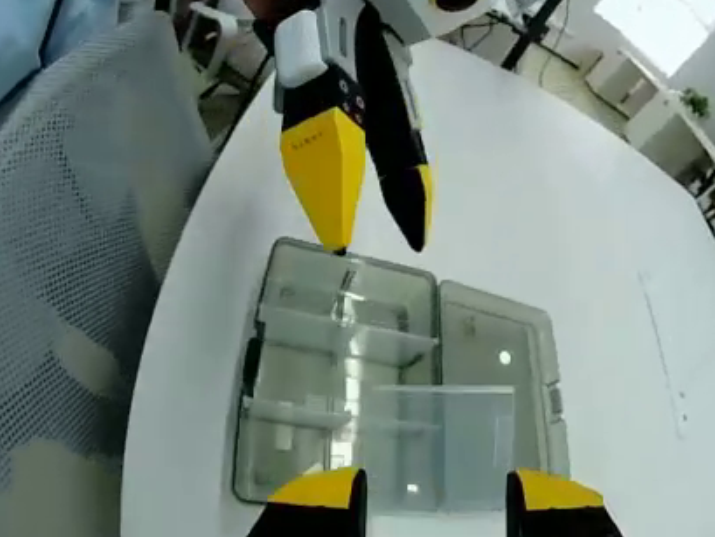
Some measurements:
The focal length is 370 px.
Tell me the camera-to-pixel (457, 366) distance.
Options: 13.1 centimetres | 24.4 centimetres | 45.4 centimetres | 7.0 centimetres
24.4 centimetres

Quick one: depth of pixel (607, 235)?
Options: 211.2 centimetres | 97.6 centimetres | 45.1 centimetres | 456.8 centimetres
45.1 centimetres

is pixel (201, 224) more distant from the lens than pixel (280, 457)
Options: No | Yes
Yes

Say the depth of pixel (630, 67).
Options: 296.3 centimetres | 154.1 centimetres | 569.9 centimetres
296.3 centimetres

